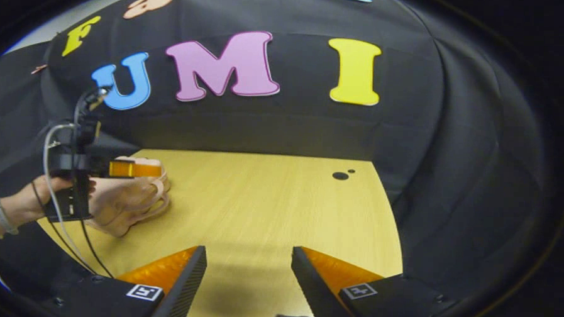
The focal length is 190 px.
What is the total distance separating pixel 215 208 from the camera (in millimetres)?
469

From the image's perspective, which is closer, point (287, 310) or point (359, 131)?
point (287, 310)

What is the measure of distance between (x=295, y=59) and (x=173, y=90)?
458 mm

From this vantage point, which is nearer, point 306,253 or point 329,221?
point 306,253

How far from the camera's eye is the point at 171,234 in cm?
36.8

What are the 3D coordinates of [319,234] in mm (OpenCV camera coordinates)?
(94, 190, 400)

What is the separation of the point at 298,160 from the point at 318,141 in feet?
0.365

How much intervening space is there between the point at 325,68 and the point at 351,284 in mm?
613

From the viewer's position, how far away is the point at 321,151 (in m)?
0.733

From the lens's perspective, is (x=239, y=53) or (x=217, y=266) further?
(x=239, y=53)

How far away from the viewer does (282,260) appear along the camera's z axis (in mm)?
330

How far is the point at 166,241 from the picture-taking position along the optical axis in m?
0.346

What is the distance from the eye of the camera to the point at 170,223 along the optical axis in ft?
1.310

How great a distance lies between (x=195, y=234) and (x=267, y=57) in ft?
2.002

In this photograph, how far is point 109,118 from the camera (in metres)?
0.631

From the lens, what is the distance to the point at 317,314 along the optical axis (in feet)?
0.239

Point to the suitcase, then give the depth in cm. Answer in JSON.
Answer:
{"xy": [126, 203], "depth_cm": 34.2}

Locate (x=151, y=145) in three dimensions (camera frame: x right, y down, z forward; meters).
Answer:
(-0.632, -0.099, 0.783)
